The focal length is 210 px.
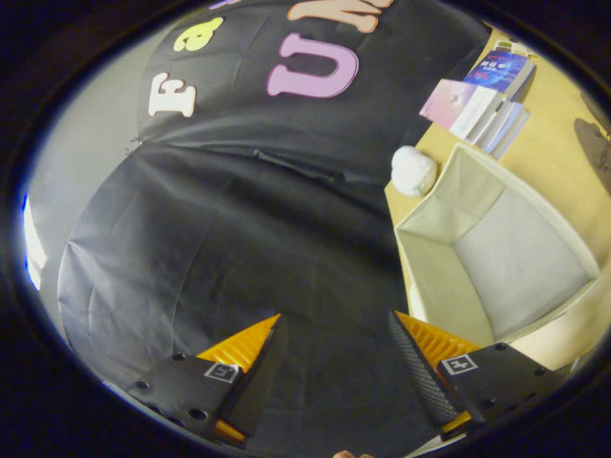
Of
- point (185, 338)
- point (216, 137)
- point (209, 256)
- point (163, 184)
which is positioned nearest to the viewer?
point (185, 338)

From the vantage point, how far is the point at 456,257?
32.5 centimetres

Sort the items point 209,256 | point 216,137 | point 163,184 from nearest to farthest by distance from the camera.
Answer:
1. point 209,256
2. point 163,184
3. point 216,137

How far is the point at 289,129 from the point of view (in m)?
0.729

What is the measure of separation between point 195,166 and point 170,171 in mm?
110

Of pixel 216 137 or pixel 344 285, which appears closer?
pixel 344 285

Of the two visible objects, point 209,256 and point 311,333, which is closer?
point 311,333

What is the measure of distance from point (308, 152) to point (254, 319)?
2.355 ft

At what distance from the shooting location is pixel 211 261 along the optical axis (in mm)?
542

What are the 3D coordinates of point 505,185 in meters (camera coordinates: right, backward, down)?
(0.339, -0.228, -0.095)

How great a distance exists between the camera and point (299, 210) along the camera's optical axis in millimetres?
730

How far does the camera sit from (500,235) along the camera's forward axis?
239 millimetres

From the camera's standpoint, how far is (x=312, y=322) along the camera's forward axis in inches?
19.73

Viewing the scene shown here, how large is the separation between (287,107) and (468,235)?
0.743m

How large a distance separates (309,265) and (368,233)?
11.02 inches

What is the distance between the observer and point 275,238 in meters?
0.626

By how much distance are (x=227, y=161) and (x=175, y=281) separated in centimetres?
54.6

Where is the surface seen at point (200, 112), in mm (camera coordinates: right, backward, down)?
(-463, -653, -552)

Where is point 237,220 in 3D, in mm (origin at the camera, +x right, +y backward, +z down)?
(-213, -629, -32)

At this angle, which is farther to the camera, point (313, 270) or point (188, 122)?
point (188, 122)

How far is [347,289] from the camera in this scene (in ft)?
1.895

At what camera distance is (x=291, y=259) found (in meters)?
0.601

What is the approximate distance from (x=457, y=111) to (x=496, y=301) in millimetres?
436
